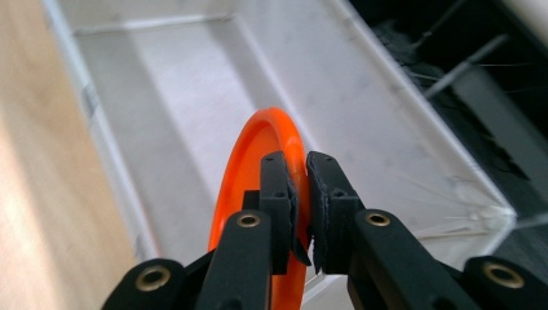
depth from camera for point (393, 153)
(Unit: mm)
Depth: 328 mm.

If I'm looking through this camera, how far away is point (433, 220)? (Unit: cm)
Around 30.7 cm.

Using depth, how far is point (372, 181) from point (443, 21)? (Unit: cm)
That's roughly 181.0 cm.

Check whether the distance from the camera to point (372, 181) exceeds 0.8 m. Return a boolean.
false

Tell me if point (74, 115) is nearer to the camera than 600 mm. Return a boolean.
true

